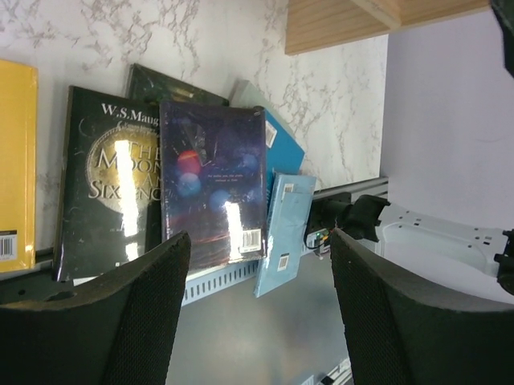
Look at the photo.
Input: If the camera were focused on the teal book at (293, 190), would switching to the black gold-titled book at (109, 208) mean focusing nearer?
A. yes
B. no
Output: A
Input: Measuring the teal book at (293, 190)'s sideways offset from the gripper along the camera's right-to-left axis, is it positive or negative?
A. positive
B. negative
Output: B
Input: If someone said the teal book at (293, 190) is farther from the camera than the black gold-titled book at (109, 208), would they be wrong or right?
A. right
B. wrong
Output: A
